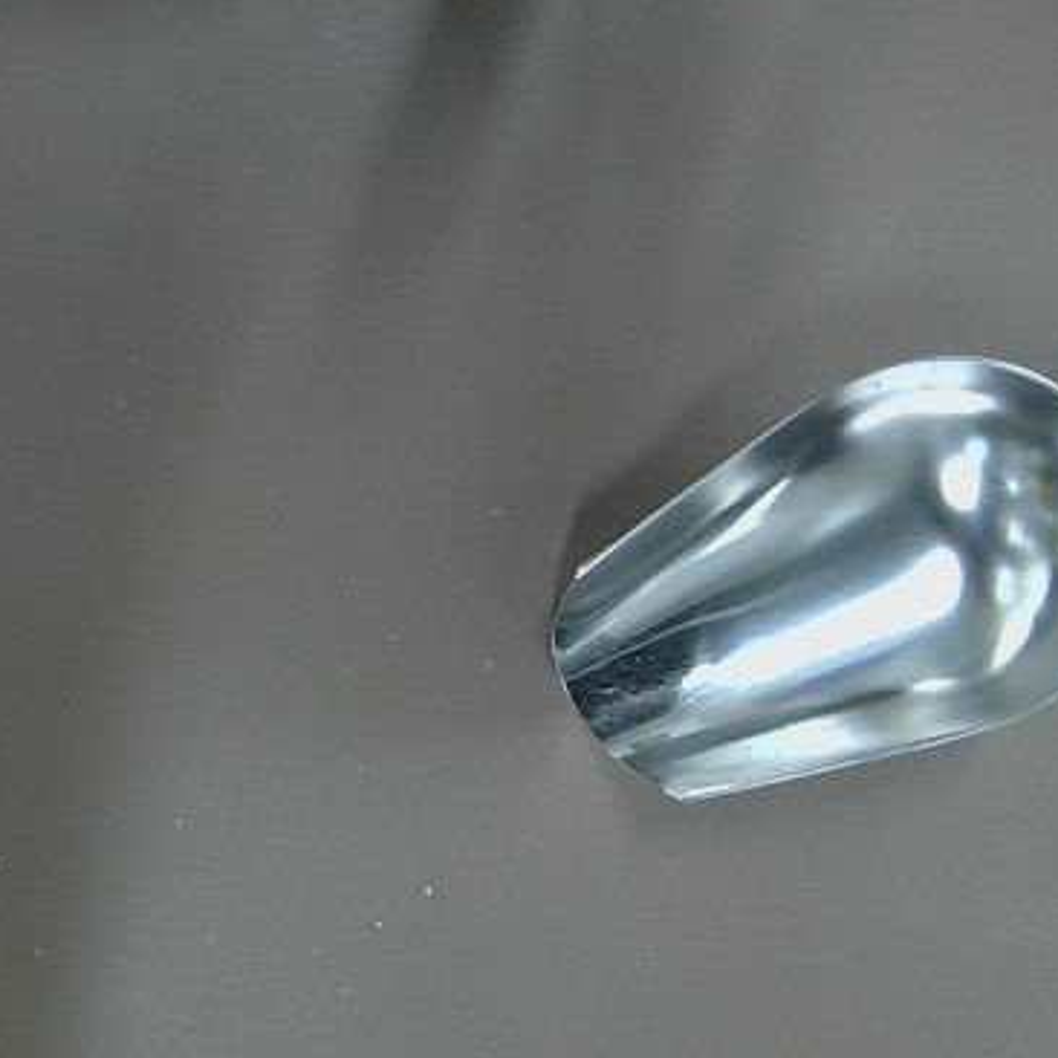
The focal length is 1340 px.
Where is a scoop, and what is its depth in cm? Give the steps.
Location: (914, 559)
Edge pixels: (909, 365), (1001, 723)
Span in pixels = √((1001 − 909)² + (723 − 365)²) = 370 px
Real span ≈ 9.7 cm
Distance from the camera = focal length × real span / span in pixels = 1340 × 9.7 / 370 = 35.1 cm
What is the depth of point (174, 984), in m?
0.359
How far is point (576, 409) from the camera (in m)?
0.367
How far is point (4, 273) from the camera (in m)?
0.350
